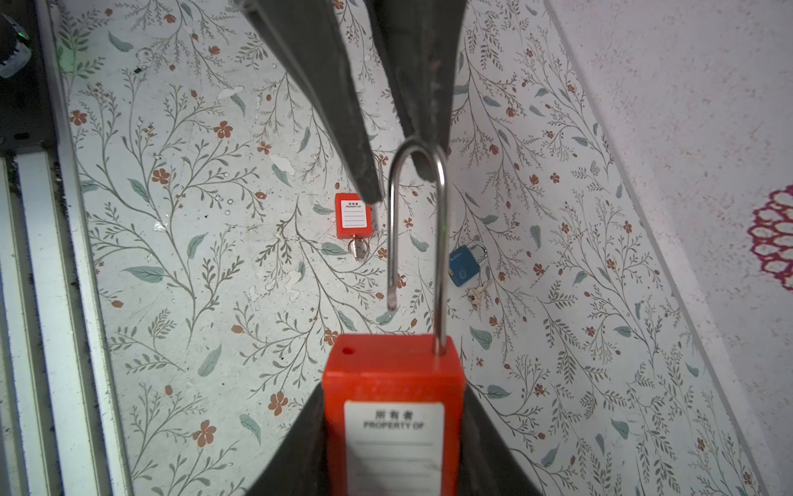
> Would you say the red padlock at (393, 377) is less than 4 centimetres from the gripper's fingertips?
yep
